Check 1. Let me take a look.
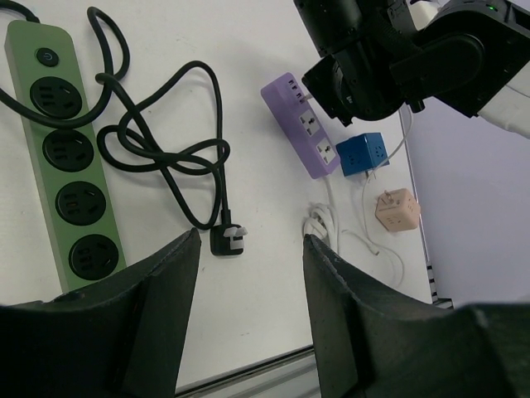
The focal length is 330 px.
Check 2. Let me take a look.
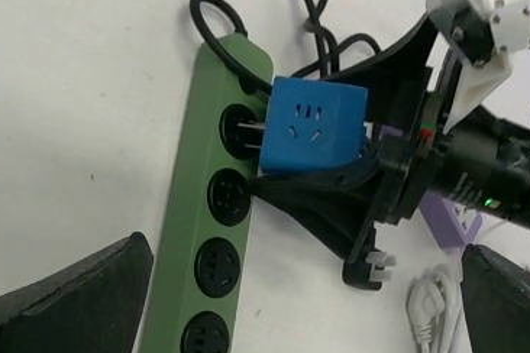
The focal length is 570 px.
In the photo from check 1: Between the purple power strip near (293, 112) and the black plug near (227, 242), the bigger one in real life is the purple power strip.
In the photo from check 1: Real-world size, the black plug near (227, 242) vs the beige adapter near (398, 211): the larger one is the beige adapter.
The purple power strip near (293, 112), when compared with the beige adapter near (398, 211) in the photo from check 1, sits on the left.
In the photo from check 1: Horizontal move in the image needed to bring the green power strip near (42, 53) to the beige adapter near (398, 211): right.
